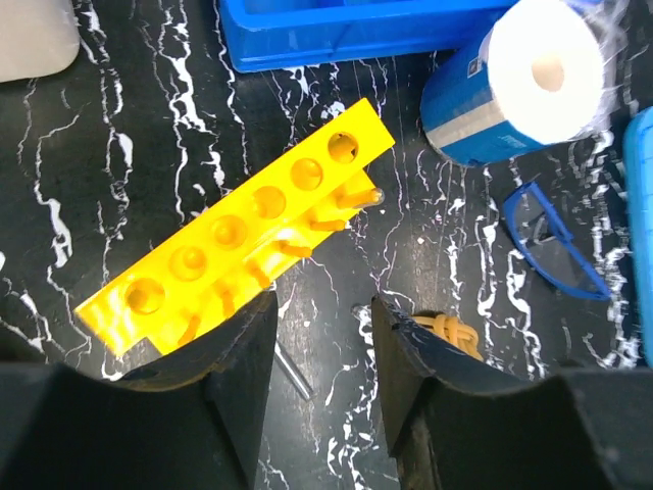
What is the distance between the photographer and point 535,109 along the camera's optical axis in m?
0.297

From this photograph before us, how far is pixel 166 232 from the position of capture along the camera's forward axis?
1.073 ft

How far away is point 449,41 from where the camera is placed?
1.225 feet

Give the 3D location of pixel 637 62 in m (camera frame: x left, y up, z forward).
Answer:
(-0.363, 0.218, 0.463)

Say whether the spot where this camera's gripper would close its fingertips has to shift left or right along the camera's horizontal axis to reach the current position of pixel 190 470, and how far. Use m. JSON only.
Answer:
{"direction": "left", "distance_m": 0.022}

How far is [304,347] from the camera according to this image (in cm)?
36.1

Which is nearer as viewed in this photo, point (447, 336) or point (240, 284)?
point (240, 284)

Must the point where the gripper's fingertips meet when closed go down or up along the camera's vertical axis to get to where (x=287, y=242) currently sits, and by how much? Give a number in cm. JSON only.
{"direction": "up", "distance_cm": 2.5}

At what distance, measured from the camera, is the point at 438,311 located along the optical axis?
397 millimetres

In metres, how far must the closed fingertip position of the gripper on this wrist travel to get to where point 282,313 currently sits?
0.213

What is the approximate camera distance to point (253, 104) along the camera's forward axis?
1.129 ft

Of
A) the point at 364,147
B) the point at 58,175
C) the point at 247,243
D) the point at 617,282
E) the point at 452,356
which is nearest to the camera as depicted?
the point at 452,356

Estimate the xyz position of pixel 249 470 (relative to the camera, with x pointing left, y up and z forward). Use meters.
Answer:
(0.022, -0.061, 0.109)

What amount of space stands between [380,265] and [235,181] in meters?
0.154

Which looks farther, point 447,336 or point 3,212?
point 447,336

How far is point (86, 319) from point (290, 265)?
16.2 cm

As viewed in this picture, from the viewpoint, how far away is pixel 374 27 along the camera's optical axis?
31.3cm

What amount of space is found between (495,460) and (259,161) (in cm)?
32.3

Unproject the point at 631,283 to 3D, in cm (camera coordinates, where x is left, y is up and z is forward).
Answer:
(-36.0, -4.1, 46.7)

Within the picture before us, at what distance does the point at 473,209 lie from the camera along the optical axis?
0.406 m

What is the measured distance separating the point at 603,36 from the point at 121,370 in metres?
0.462

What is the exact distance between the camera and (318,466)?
367 mm

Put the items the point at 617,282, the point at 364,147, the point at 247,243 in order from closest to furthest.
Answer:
the point at 247,243 → the point at 364,147 → the point at 617,282

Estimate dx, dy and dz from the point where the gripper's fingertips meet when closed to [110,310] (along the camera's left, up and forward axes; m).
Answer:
(0.127, -0.018, 0.085)

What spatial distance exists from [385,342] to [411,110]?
1.028 feet

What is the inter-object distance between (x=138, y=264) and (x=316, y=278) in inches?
6.42

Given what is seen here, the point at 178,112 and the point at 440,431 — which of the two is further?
the point at 178,112
